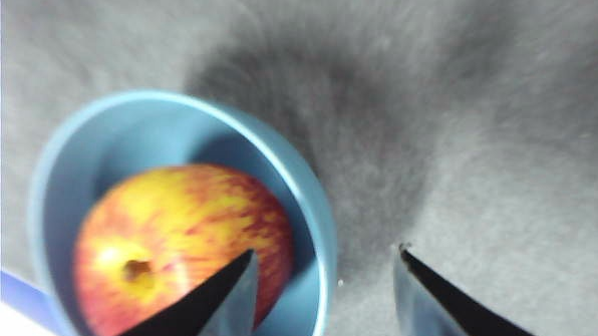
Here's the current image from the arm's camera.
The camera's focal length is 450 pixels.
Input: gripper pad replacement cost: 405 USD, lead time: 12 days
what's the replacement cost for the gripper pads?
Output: 405 USD
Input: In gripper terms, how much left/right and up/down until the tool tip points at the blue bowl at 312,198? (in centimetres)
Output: 0.5 left; 1.0 up
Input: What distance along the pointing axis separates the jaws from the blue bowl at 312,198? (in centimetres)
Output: 2.2
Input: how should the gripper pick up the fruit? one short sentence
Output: Close on it gently so it doesn't bruise, and keep the fingers clear of the bowl's rim.
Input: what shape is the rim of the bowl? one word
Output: Round
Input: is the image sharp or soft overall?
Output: Soft and a bit blurry
